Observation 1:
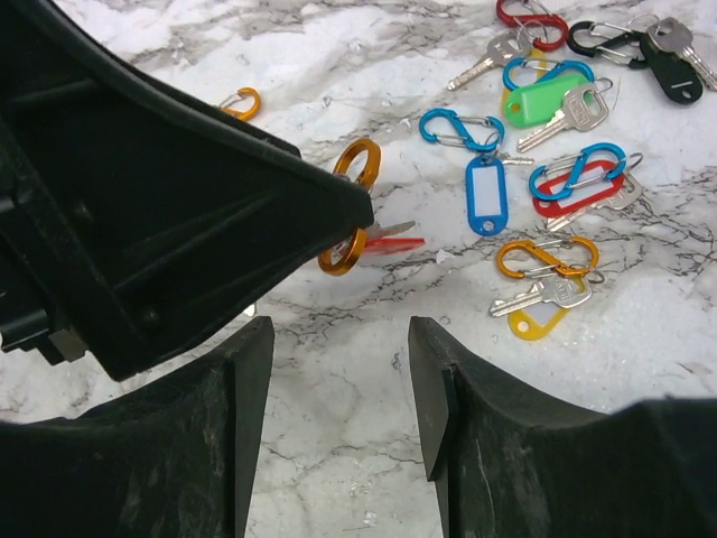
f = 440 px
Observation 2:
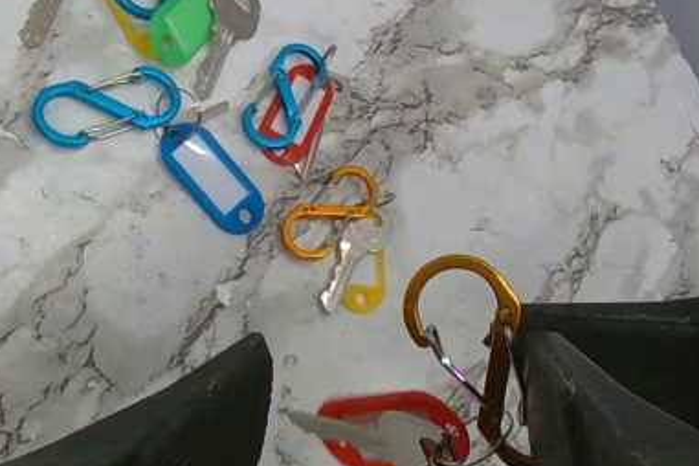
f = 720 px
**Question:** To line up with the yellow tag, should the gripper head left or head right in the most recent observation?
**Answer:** left

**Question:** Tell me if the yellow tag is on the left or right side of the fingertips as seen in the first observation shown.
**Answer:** right

